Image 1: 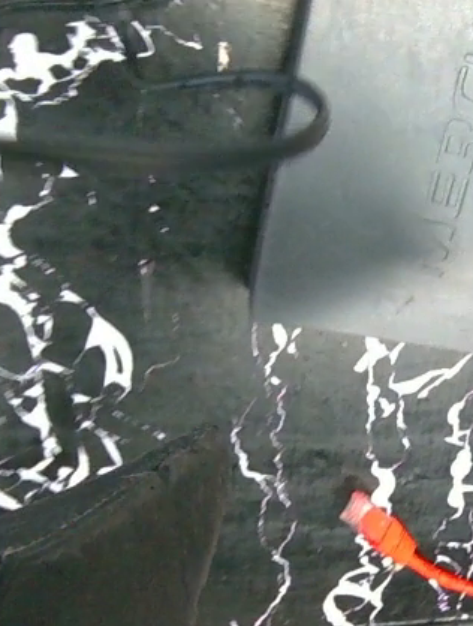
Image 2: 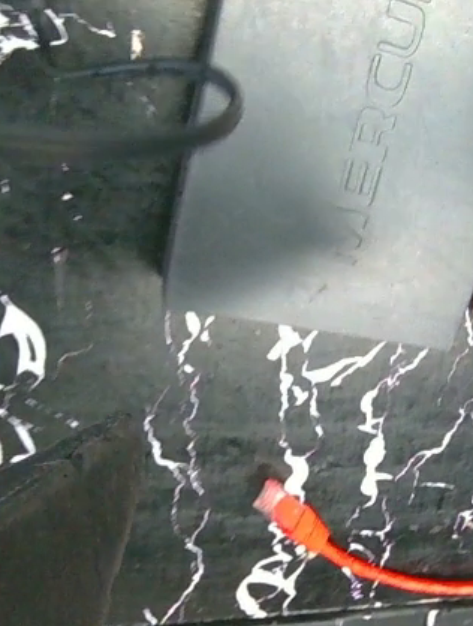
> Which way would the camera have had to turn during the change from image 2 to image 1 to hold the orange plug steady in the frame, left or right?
right
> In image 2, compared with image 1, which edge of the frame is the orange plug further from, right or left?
right
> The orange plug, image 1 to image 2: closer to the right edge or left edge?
left edge
